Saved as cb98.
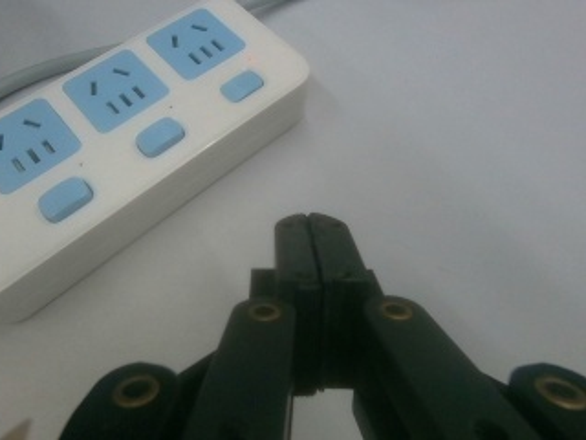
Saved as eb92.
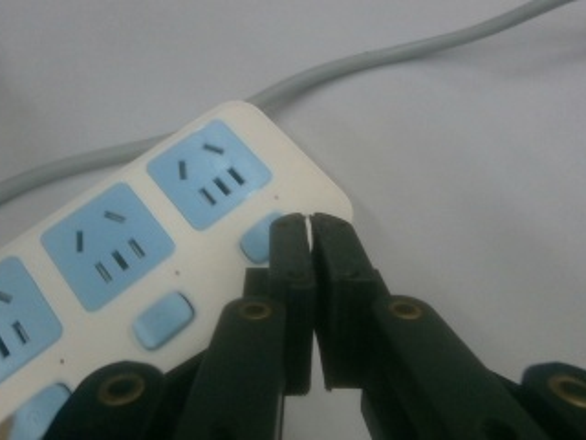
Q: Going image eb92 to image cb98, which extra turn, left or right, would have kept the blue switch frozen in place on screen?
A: Left
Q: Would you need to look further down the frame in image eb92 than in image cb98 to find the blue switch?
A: Yes
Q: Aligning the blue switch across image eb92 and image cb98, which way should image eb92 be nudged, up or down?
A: Up
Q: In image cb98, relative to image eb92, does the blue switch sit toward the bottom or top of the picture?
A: Top
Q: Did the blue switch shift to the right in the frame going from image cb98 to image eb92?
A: Yes
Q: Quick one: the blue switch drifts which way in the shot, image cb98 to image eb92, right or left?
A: Right
